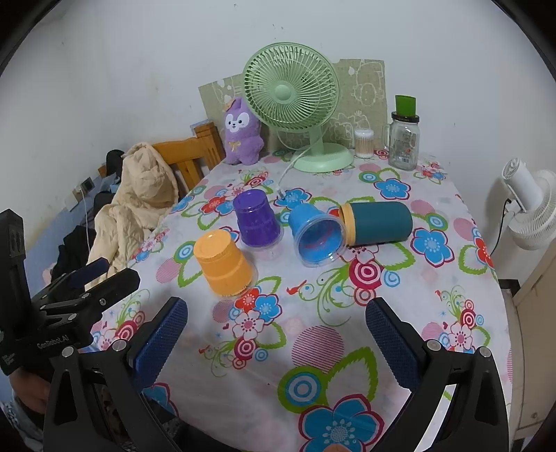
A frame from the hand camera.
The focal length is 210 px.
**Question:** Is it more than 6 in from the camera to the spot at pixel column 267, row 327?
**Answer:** Yes.

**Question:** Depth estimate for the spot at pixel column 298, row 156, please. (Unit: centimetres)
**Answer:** Approx. 53.6 cm.

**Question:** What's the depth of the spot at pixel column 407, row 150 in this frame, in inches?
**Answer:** Approx. 16.3 in.

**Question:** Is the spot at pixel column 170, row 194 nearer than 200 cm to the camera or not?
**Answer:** Yes.

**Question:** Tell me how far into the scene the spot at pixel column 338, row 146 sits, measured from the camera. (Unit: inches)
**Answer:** Approx. 22.0 in.

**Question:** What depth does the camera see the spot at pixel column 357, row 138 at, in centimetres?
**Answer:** Approx. 50.6 cm.

